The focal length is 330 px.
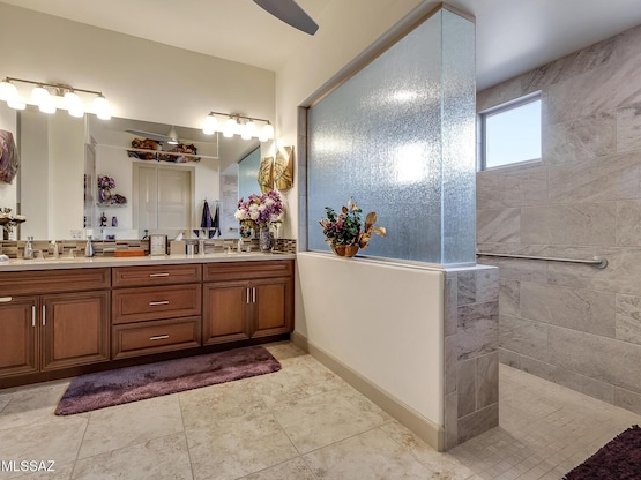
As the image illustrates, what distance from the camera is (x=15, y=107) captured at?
2.60 m

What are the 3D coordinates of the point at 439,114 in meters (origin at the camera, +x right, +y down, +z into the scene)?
(0.62, -0.65, 1.72)

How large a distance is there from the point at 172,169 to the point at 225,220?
0.69 m

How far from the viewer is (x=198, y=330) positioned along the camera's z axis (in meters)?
2.74

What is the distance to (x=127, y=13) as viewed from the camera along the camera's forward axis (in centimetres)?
265

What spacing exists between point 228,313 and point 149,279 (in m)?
0.68

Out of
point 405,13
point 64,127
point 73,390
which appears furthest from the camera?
point 64,127

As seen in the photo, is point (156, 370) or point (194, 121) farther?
point (194, 121)

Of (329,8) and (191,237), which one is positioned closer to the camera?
(329,8)

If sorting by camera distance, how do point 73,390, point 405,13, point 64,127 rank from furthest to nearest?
point 64,127 > point 73,390 > point 405,13

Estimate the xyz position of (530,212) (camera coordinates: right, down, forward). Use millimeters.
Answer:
(1649, -212, 2572)

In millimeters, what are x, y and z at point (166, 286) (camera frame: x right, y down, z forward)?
(-1209, 369, 2617)

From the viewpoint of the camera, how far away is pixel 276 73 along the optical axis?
3.55 metres

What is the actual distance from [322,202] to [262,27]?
5.11ft

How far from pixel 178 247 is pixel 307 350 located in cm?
156

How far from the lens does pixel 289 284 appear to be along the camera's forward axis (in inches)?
122

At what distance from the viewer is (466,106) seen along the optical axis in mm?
1788

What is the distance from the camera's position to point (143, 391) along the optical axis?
2.17 metres

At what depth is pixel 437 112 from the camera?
68.1 inches

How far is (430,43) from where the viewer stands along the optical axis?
177 centimetres

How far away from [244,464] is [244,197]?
96.7 inches

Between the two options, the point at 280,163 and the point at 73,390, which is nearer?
the point at 73,390

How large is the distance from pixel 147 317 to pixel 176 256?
0.60m
